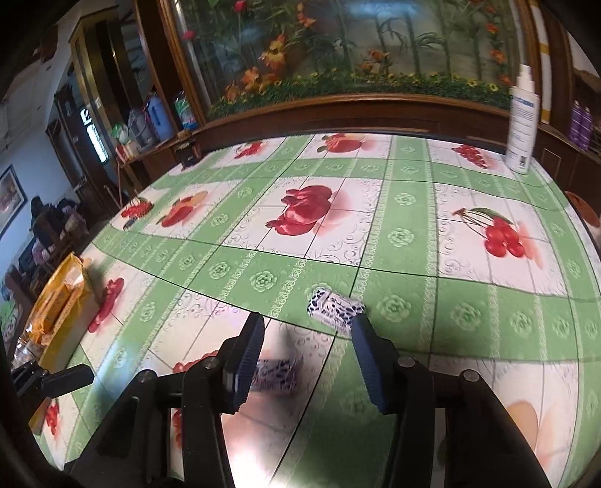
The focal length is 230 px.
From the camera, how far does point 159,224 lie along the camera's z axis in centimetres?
30.3

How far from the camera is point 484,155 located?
264 mm

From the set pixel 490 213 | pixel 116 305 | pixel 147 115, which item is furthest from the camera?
pixel 147 115

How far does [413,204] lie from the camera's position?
210 mm

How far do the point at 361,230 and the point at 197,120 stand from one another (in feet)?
4.708

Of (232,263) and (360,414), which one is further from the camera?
(232,263)

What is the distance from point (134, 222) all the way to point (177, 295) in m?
0.276

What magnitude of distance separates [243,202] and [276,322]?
178mm

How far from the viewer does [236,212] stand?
26.6 cm

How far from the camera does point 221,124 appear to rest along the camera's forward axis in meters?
1.100

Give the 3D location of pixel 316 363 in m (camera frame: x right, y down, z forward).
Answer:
(0.006, 0.063, 0.128)

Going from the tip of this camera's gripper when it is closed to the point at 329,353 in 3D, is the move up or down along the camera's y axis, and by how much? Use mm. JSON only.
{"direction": "down", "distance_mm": 21}

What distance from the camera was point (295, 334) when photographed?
145mm

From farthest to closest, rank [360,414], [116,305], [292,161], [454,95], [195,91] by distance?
[195,91]
[454,95]
[292,161]
[116,305]
[360,414]

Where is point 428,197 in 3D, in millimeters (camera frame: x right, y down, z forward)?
(128, -64, 213)

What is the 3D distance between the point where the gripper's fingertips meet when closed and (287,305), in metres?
0.036

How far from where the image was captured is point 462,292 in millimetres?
135

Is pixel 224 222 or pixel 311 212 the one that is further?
pixel 224 222

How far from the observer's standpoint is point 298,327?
0.148m

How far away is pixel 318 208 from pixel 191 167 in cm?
40.0

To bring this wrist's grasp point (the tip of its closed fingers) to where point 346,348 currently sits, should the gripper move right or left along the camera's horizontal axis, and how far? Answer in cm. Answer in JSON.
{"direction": "right", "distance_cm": 2.3}

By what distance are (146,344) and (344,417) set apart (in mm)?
170

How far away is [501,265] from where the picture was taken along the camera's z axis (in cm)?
13.9

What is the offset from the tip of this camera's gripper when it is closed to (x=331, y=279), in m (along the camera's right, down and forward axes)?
(0.017, -0.021, 0.041)

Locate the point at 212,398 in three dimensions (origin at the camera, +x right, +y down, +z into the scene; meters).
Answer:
(-0.030, 0.045, 0.060)

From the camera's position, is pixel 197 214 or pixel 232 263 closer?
pixel 232 263

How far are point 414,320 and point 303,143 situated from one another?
1.167ft
